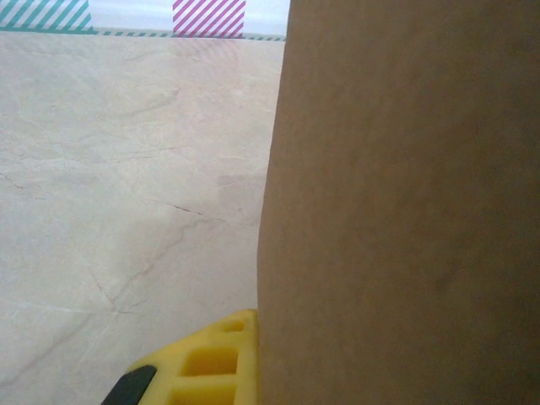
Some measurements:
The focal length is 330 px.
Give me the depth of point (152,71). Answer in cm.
31 cm from the camera.
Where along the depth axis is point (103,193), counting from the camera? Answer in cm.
The depth is 19 cm.
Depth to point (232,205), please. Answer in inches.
The depth is 8 in.
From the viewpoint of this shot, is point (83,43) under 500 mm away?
yes
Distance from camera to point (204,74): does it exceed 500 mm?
no
